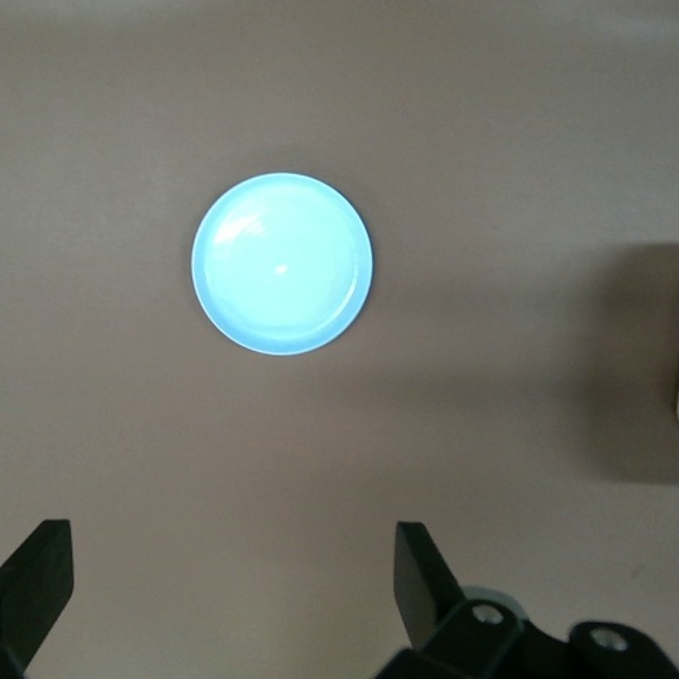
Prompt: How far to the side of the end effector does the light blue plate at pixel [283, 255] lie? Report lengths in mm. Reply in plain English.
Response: Roughly 26 mm to the right for the light blue plate.

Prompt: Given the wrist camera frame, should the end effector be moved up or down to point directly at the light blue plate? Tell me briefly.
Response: Should be up.

